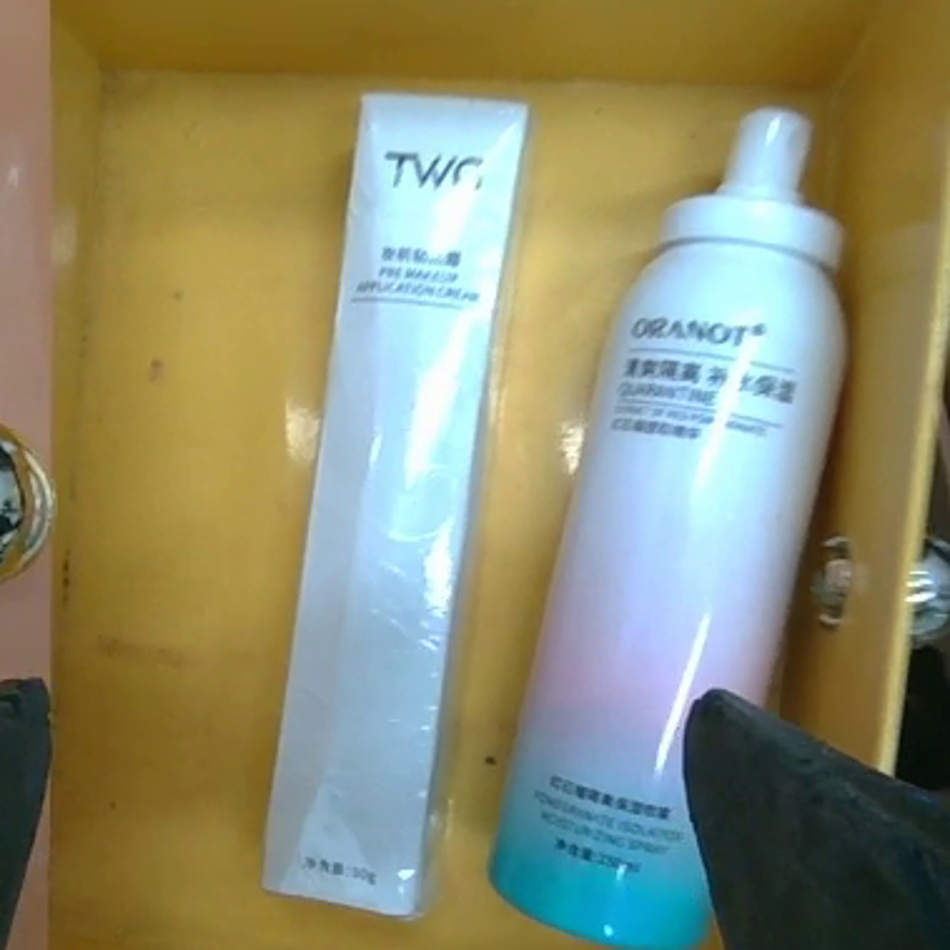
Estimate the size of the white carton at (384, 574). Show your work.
Actual size: about 15.6 cm
Opposite edges: (341, 905), (447, 97)
Apparent size = sqrt((447 - 341)^2 + (905 - 97)^2) = 815 px
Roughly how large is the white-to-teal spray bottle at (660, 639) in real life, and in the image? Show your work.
Actual size: about 15.1 cm
Opposite edges: (591, 939), (784, 112)
Apparent size = sqrt((784 - 591)^2 + (939 - 112)^2) = 849 px
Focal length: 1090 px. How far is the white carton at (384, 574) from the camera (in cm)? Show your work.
Distance = focal length * actual size / apparent size = 1090 * 15.6 / 815 = 20.9 cm
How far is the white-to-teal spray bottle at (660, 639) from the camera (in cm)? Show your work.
Distance = focal length * actual size / apparent size = 1090 * 15.1 / 849 = 19.4 cm
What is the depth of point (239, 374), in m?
0.241
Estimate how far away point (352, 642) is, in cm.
21.1
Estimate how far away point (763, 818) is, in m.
0.120
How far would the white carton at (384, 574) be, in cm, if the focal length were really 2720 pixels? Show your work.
Distance = focal length * actual size / apparent size = 2720 * 15.6 / 815 = 52.1 cm
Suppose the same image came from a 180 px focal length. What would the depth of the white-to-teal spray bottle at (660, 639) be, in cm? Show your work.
Distance = focal length * actual size / apparent size = 180 * 15.1 / 849 = 3.2 cm
